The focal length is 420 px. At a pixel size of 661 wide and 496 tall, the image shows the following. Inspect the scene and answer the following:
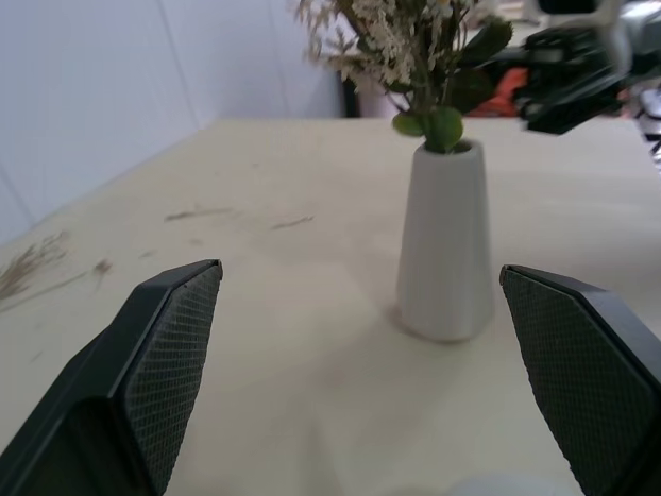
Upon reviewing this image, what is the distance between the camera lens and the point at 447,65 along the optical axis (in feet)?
0.77

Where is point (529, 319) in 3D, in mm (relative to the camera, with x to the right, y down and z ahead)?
(43, 16, 91)

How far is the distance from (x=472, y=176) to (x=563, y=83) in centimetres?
7.3

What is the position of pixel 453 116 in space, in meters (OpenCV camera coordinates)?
(0.075, -0.081, 0.257)

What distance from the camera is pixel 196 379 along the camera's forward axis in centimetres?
8.5

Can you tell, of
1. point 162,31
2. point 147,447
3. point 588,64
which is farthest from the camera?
point 162,31

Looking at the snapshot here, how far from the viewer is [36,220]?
55.3cm

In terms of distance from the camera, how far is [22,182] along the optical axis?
0.53 metres

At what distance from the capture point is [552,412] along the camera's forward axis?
0.08 meters

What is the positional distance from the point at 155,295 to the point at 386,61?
0.684ft

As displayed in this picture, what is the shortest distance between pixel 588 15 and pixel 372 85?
0.398ft

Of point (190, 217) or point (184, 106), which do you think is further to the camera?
point (184, 106)

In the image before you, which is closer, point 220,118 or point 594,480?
point 594,480

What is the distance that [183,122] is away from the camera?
0.76 metres

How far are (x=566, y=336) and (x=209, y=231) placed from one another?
1.558 ft

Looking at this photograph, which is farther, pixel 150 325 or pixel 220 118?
pixel 220 118

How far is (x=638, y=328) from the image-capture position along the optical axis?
0.221 ft

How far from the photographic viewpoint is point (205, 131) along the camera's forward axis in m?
0.82

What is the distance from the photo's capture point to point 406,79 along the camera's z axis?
241 mm

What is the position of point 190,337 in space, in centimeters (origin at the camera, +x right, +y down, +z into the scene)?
(-2.7, 1.7, 8.2)

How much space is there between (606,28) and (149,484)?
0.27 metres

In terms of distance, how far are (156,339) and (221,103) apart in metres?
0.83

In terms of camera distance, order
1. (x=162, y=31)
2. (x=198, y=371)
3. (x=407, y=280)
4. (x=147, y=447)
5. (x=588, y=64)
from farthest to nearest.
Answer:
(x=162, y=31) > (x=407, y=280) > (x=588, y=64) > (x=198, y=371) > (x=147, y=447)
